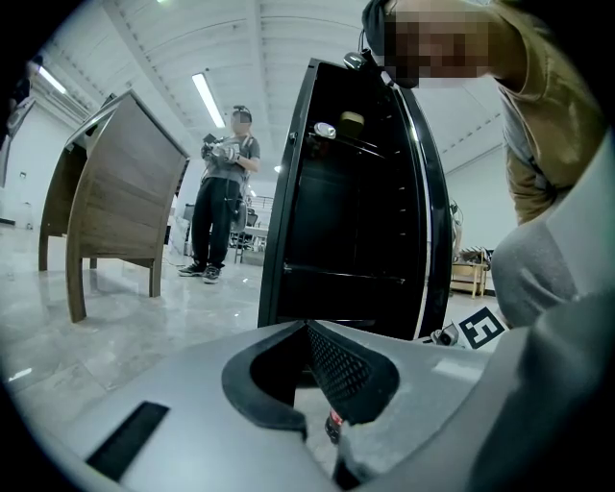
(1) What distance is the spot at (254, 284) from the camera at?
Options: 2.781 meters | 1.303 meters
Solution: 1.303 meters
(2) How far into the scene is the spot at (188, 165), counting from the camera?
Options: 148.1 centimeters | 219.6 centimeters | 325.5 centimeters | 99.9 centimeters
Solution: 325.5 centimeters
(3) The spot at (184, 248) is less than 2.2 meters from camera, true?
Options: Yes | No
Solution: No
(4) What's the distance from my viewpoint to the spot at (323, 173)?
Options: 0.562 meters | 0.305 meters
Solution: 0.562 meters
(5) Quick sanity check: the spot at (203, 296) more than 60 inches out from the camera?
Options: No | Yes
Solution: No
